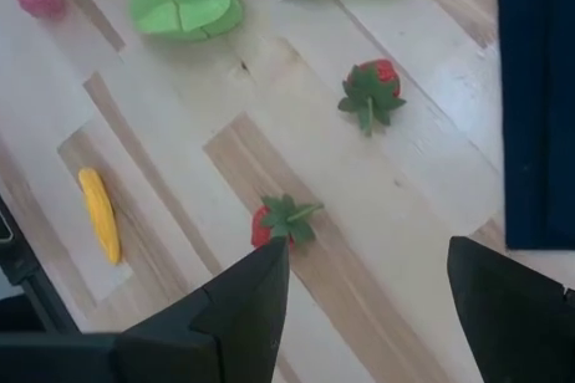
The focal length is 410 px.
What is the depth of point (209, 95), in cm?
27.6
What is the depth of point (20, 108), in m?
0.301
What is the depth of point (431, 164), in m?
0.246
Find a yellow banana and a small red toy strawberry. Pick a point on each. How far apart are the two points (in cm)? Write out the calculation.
Yellow banana: at (98, 204), depth ≈ 26.9 cm
Small red toy strawberry: at (281, 216), depth ≈ 22.8 cm
Difference across the image ≈ 12.7 cm
Depth difference = 26.9 - 22.8 = 4.1 cm
Total distance = √(difference across the image² + depth difference²) = √(12.7² + 4.1²) = 13.3 cm
